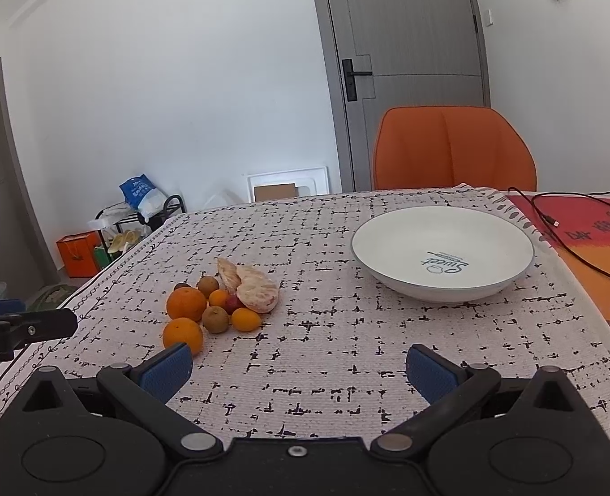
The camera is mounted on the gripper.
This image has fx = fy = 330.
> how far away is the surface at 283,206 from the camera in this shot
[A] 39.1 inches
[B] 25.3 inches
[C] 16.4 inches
B
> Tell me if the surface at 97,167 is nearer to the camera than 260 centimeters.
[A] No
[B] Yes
B
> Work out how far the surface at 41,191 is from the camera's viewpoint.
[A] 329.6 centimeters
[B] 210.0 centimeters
B
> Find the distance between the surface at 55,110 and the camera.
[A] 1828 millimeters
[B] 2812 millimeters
A
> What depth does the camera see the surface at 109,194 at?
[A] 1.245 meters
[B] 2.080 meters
B
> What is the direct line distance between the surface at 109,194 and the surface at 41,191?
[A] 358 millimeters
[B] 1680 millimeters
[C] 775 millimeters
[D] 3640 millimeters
C
